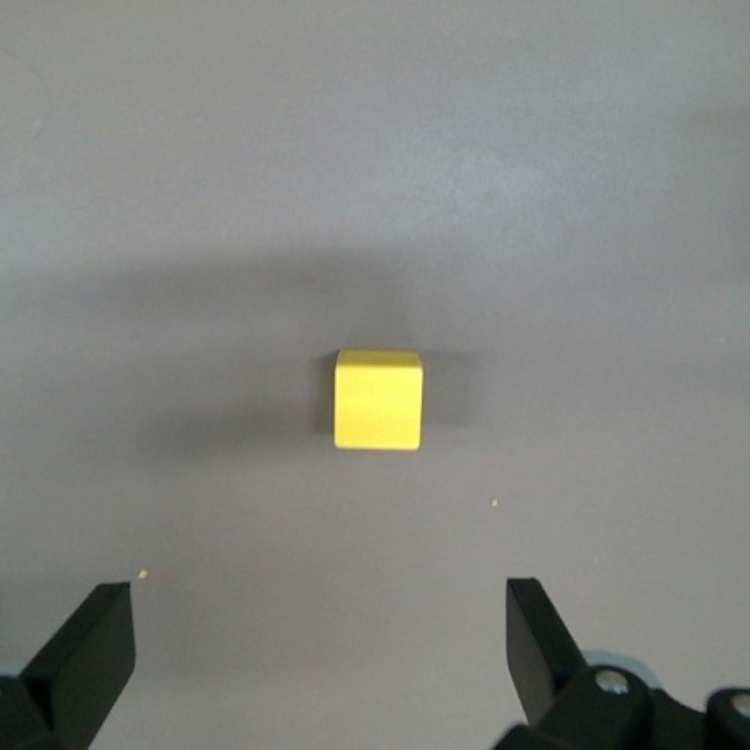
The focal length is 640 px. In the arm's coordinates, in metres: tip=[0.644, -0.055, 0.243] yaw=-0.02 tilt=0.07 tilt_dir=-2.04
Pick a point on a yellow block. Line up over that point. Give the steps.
Yellow block: at (378, 381)
Spot straight below the gripper: (350, 399)
Gap right in the picture ~ 0.016 m
Gap up in the picture ~ 0.010 m
Picture right, in the arm's axes = (cos(yaw), sin(yaw)) = (cos(-0.02), sin(-0.02)) = (1.000, -0.020)
Picture up, in the arm's axes = (-sin(yaw), cos(yaw)) = (0.020, 1.000)
Move = gap right * picture right + gap up * picture up = 0.016 * (1.000, -0.020) + 0.010 * (0.020, 1.000) = (0.016, 0.010) m
New position = tip + move = (0.644, -0.055) + (0.016, 0.010) = (0.660, -0.045) m
Length of the move = sqrt(0.016**2 + 0.010**2) = 0.019 m
Lined up before the move (within 0.02 m)? 0.019 < 0.02, so yes
